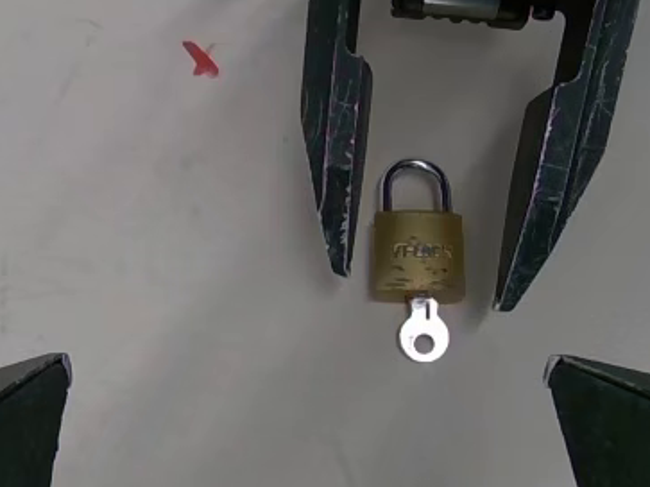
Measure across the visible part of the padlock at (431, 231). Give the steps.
Actual size ≈ 2.2 cm
Opposite edges: (375, 231), (462, 231)
Size in the image = 462 - 375 = 87 px
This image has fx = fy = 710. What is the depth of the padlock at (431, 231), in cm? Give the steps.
Depth = focal length * actual size / size in the image = 710 * 2.2 / 87 = 18.0 cm
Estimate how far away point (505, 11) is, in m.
0.167
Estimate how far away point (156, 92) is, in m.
0.211
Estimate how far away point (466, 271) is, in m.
0.188
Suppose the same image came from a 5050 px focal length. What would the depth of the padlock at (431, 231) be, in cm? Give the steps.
Depth = focal length * actual size / size in the image = 5050 * 2.2 / 87 = 127.7 cm
